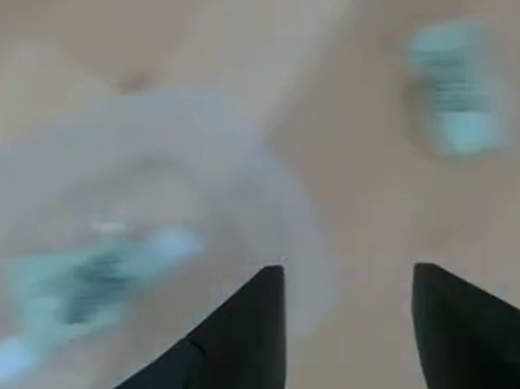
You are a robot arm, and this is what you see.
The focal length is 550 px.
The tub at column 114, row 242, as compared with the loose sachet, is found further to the left in the image.
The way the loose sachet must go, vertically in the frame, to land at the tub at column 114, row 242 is down.
